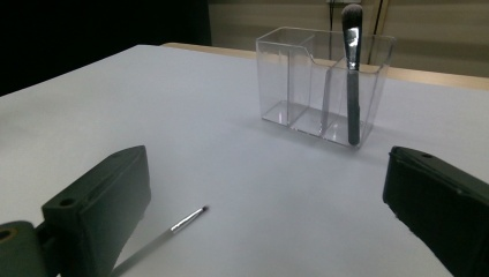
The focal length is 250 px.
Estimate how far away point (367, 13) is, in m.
1.284
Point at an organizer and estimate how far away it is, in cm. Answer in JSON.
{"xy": [302, 72], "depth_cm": 25.0}
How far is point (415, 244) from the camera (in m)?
0.176
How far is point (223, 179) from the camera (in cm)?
24.6
